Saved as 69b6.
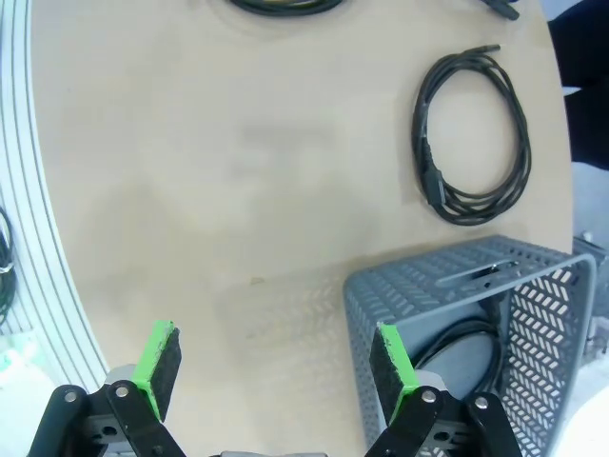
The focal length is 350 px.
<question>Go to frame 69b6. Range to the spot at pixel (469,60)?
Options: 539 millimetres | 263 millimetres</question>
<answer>263 millimetres</answer>
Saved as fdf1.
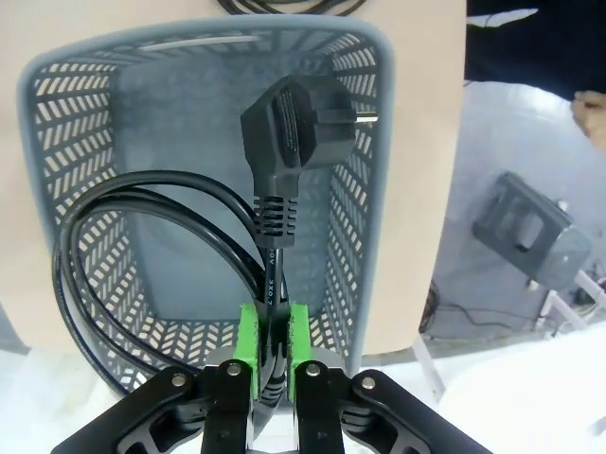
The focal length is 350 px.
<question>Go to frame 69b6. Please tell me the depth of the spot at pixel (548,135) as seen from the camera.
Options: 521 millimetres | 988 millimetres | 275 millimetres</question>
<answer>275 millimetres</answer>
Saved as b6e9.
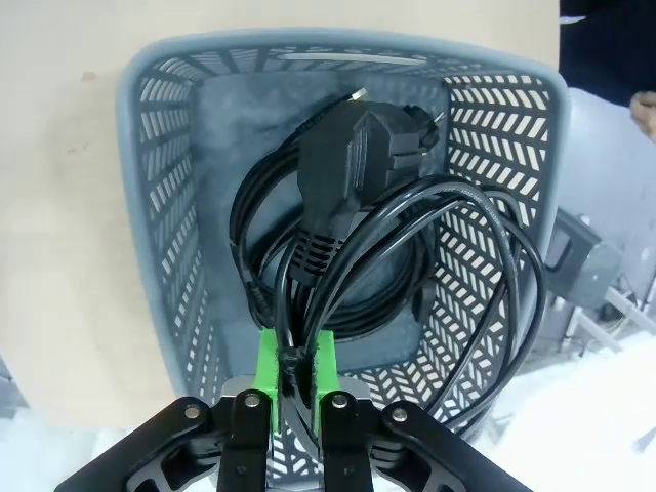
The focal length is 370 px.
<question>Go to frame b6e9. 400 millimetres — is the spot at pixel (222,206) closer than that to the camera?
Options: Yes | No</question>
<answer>Yes</answer>
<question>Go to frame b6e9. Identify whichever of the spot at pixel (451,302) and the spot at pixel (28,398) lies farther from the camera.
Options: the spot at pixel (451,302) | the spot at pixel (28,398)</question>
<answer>the spot at pixel (28,398)</answer>
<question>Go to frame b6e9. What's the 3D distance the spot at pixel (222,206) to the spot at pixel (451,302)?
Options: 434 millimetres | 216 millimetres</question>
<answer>216 millimetres</answer>
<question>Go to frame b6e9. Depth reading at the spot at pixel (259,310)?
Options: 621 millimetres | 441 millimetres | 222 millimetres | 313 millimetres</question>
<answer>313 millimetres</answer>
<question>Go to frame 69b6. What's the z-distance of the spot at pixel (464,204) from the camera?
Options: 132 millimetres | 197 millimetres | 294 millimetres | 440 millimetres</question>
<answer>294 millimetres</answer>
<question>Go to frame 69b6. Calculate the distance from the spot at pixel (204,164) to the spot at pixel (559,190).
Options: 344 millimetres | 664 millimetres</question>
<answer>344 millimetres</answer>
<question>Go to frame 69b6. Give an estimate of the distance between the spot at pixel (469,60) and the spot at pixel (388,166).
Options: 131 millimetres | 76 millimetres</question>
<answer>131 millimetres</answer>
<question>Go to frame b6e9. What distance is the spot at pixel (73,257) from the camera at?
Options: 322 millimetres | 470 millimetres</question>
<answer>322 millimetres</answer>
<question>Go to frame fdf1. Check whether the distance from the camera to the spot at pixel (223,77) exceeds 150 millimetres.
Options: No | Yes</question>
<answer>Yes</answer>
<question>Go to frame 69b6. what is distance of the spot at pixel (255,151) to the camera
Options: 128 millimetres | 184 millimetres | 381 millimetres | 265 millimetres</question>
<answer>265 millimetres</answer>
